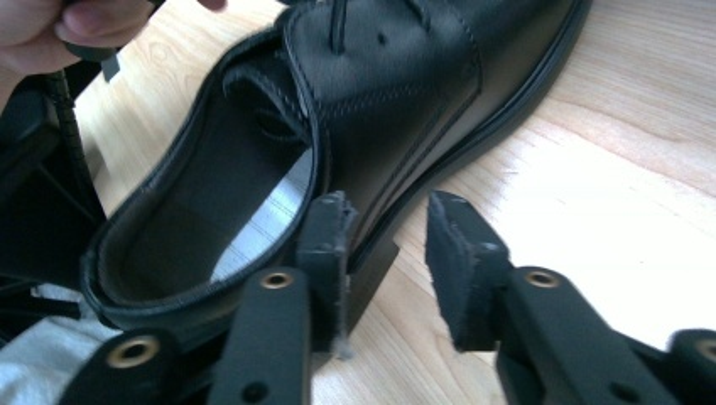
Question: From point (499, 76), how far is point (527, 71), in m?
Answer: 0.027 m

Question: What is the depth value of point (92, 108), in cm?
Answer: 38.4 cm

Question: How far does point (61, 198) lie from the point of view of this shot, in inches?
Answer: 12.8 in

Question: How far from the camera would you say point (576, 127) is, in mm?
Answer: 170 mm

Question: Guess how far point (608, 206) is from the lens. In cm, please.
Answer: 15.2 cm

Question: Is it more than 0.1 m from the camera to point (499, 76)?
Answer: Yes

